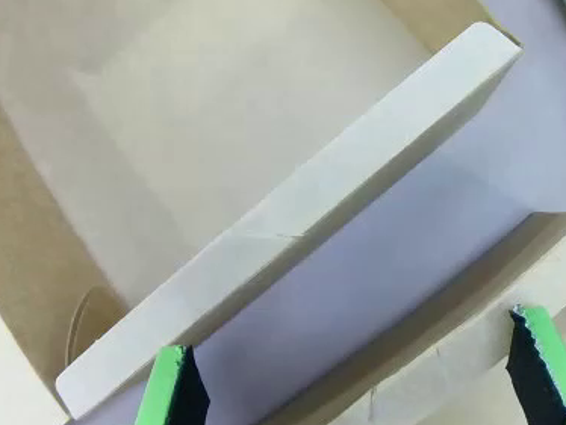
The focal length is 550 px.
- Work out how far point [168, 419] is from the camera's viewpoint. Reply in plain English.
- It's roughly 0.110 m from the lens.
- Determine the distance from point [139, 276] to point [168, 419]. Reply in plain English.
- Close to 0.165 m.
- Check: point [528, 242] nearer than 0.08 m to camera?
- Nope
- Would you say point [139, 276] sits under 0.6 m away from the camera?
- Yep
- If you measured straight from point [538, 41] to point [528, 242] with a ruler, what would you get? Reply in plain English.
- I'd say 0.110 m.
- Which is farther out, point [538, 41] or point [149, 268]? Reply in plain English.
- It would be point [149, 268].
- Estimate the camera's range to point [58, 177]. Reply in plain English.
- It's 0.280 m away.
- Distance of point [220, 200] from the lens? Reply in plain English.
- About 0.258 m.
